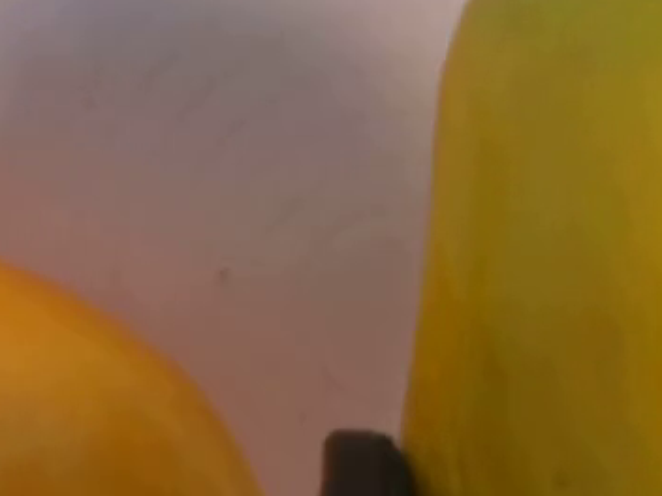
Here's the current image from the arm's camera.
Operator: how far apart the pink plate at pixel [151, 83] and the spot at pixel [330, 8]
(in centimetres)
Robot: 2.8 centimetres.
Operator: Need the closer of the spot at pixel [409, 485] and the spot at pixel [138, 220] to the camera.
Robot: The spot at pixel [409, 485].
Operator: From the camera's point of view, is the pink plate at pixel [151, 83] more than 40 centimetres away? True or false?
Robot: False.
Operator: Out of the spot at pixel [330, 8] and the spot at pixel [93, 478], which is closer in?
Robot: The spot at pixel [93, 478].
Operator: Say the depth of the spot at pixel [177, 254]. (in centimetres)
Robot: 17.4 centimetres.
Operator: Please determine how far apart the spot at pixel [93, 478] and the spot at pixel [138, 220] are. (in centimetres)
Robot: 5.3 centimetres.
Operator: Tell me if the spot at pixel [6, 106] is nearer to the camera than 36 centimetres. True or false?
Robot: True.
